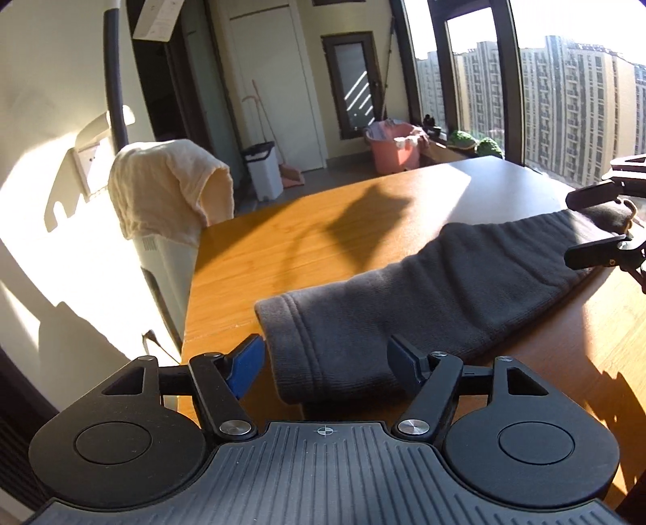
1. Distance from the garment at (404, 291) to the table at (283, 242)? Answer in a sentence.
The segment joining the table at (283, 242) and the garment at (404, 291) has a length of 20.0 centimeters.
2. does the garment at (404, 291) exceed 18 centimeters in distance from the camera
yep
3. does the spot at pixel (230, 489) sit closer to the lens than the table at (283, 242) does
yep
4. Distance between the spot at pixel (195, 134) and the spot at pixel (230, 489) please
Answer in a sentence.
The vector from the spot at pixel (195, 134) to the spot at pixel (230, 489) has a length of 183.4 centimeters.
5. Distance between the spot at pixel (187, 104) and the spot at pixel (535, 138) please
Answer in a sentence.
Taking depth into account, the spot at pixel (187, 104) and the spot at pixel (535, 138) are 187.6 centimeters apart.
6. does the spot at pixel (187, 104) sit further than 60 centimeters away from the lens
yep
